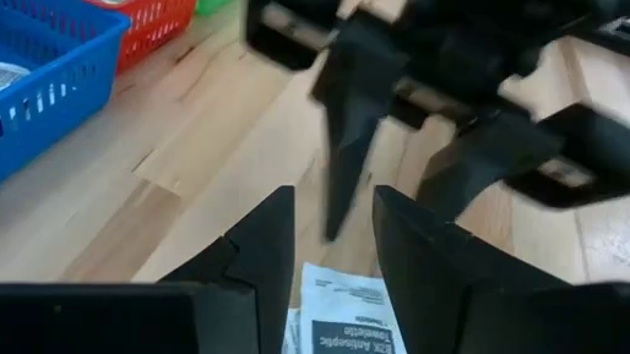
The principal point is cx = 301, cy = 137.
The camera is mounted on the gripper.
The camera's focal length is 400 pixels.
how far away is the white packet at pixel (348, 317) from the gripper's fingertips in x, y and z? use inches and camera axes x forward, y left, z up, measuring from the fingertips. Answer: (2.8, -0.5, -2.5)
